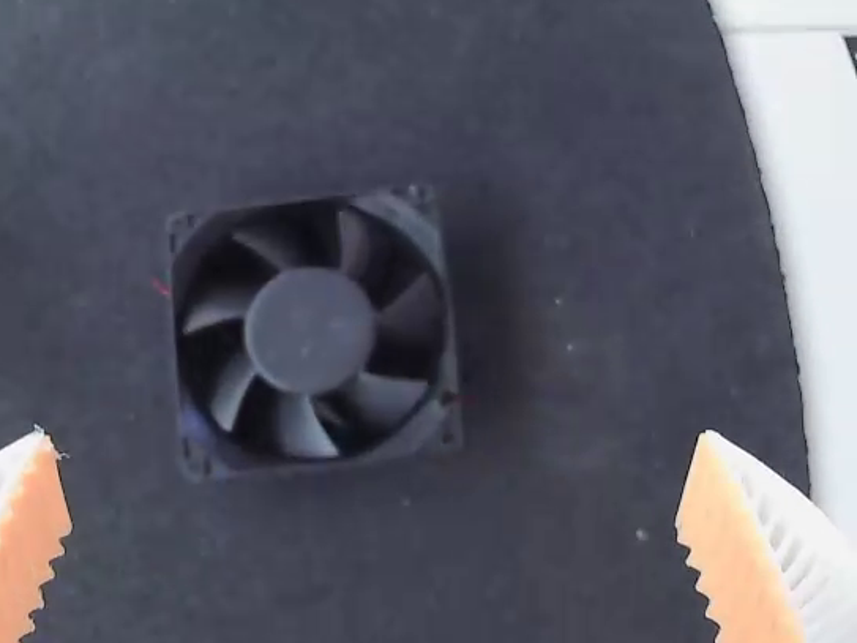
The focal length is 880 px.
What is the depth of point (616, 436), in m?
0.316
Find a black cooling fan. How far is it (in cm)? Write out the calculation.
Position in the image: (314, 326)
Opposite edges: (176, 351), (451, 317)
Size in pixels = sqrt((451 - 176)^2 + (351 - 317)^2) = 277 px
Physical size ≈ 9.3 cm
Depth = focal length * physical size / size in pixels = 880 * 9.3 / 277 = 29.5 cm
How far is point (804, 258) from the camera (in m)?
0.334
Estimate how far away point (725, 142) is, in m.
0.333
